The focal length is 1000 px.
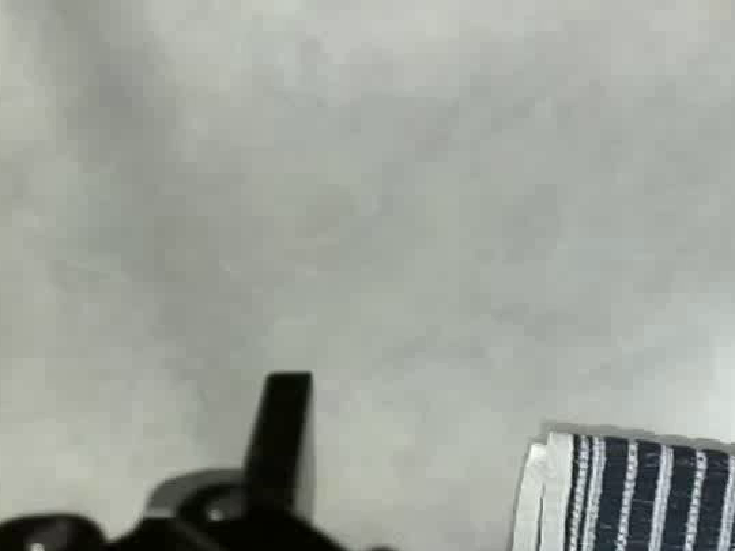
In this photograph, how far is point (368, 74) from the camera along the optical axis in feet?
1.80

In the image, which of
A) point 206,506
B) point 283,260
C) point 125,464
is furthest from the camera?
point 125,464

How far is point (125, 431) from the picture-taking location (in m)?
0.64

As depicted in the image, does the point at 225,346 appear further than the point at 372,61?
Yes

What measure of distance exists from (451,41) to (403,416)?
0.735 feet

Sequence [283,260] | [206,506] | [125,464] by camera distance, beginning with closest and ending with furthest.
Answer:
1. [206,506]
2. [283,260]
3. [125,464]

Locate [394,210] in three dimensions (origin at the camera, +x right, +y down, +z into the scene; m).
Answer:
(0.015, -0.037, 0.570)

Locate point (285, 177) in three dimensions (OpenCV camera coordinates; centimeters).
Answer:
(-4.7, -5.6, 57.3)

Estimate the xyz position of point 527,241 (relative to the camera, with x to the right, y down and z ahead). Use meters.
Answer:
(0.091, -0.019, 0.563)

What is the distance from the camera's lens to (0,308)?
0.62m

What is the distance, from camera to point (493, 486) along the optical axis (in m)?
0.61

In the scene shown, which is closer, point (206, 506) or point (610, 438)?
point (206, 506)

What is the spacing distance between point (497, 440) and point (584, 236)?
13.6cm

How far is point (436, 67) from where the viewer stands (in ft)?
1.78

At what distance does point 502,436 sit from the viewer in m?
0.60

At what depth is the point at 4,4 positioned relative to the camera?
0.57 metres

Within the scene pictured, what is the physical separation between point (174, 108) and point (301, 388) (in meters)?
0.44

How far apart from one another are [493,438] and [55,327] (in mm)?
276

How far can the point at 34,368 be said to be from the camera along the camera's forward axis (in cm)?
62.8

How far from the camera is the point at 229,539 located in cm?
10.9

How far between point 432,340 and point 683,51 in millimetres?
213

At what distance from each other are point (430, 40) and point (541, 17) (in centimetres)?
6.0

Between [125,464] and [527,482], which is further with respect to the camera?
[125,464]
